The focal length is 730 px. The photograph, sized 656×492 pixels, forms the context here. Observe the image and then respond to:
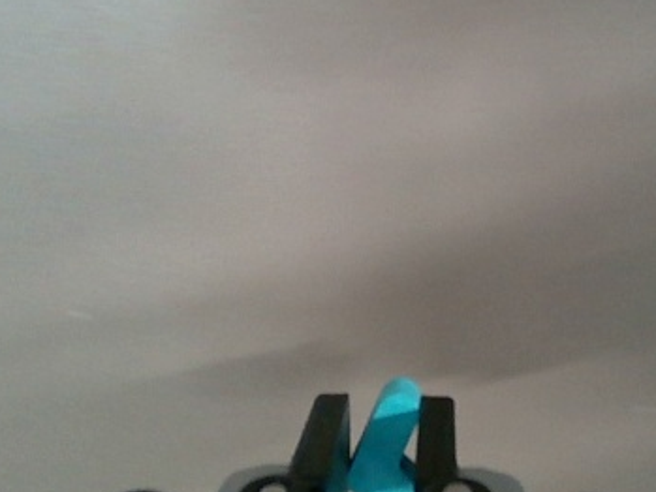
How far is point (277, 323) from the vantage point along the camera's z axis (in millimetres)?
201

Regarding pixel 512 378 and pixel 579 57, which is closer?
pixel 579 57

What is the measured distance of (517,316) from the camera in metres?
0.195

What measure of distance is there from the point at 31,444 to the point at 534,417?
141 millimetres

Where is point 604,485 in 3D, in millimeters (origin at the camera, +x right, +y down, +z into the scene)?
(83, 72, 215)

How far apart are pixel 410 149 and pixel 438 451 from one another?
75 mm

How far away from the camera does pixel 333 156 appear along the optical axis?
181 millimetres

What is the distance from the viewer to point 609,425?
206 mm

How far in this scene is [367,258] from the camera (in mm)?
191

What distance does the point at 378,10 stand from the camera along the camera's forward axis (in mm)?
167

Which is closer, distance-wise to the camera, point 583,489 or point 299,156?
point 299,156

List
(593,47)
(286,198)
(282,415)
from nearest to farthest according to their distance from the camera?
(593,47) → (286,198) → (282,415)

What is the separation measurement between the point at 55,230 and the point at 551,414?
0.467 feet

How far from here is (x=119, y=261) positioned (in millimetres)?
197

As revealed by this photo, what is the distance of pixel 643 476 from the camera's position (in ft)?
0.697

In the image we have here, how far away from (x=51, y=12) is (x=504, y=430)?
161mm

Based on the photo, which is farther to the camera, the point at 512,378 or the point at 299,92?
the point at 512,378

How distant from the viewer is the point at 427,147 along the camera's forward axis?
0.586ft

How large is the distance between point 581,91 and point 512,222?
1.50 inches

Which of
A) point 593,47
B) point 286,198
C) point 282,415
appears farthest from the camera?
point 282,415

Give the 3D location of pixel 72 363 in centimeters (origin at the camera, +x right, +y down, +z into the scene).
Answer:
(-6.7, 3.1, 20.9)

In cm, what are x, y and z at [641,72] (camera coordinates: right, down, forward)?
(7.7, -4.2, 16.7)

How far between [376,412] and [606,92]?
9.4 centimetres
